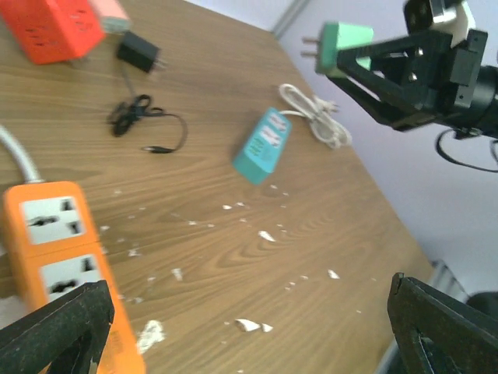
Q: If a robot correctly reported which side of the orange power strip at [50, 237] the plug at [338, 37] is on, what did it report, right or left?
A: Right.
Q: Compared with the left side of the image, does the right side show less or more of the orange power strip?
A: Less.
